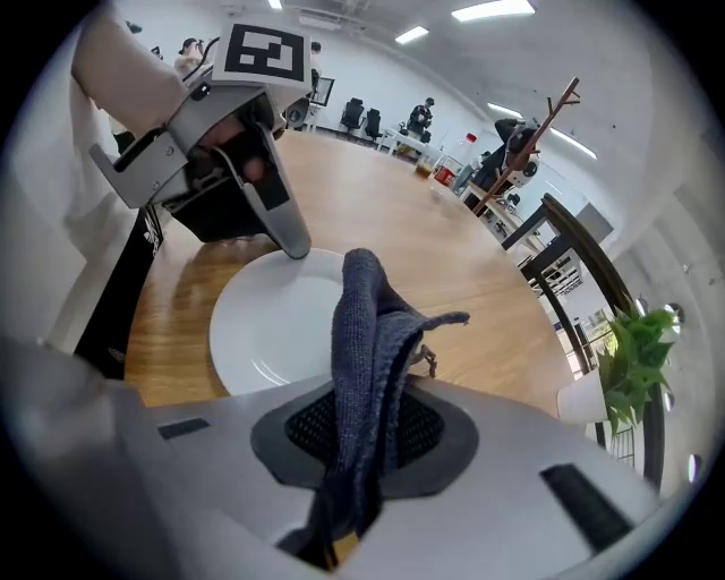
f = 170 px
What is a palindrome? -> A palindrome is a word or phrase that reads the same forwards and backwards, such as "level".
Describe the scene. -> A gripper holds a dark cloth over a wooden table with a white plate on it, while another hand-held gripper with a black-and-white marker reaches in from the left. A potted green plant is on the right. Behind the table is a bright, white-walled room with people, office chairs and desks.
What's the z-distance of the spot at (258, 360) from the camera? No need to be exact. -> I'd estimate 4 inches.
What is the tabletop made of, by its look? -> Light brown wood
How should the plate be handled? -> Grip it gently by the rim and keep it level so it doesn't slip or chip.
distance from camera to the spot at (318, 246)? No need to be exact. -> I'd estimate 7 inches.
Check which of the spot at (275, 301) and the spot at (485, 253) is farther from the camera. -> I'd go with the spot at (485, 253).
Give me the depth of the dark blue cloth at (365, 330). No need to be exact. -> 3 inches from the camera.
